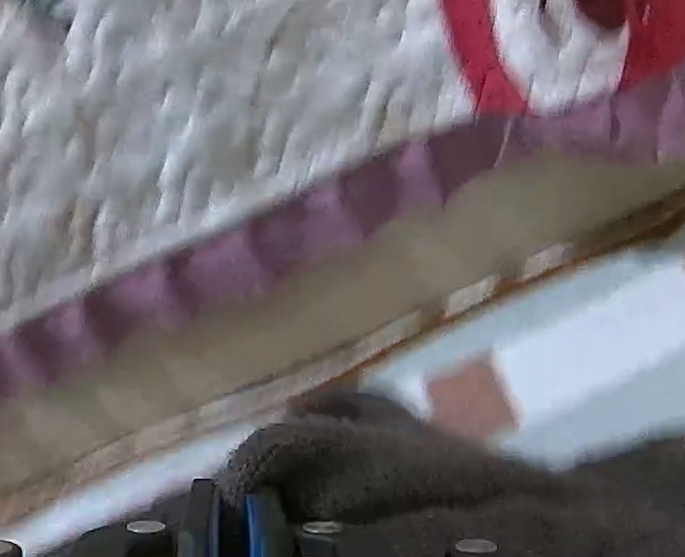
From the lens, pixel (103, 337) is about 17.2 in away.
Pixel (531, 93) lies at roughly 14.0 in from the camera.
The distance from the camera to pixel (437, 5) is 14.3 in.
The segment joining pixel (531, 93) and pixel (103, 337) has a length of 11.8 in.
